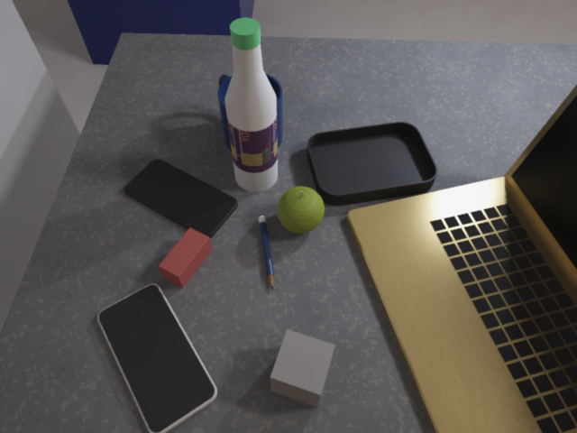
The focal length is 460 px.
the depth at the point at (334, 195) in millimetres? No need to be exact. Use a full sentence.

From where the picture was taken, the point at (334, 195) is about 601 mm away.

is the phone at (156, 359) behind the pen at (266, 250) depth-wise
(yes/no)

no

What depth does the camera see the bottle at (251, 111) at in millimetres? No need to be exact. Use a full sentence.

The z-distance from the camera to the bottle at (251, 111) is 516 mm.

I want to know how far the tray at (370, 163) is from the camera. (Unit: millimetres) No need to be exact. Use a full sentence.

From the lens, the tray at (370, 163) is about 660 mm away.

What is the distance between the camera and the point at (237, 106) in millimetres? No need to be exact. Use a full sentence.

In this image, the depth of the point at (237, 106) is roughly 516 mm.

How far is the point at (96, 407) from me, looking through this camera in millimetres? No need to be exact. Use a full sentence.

Along the camera's viewing axis, the point at (96, 407) is 472 mm out.

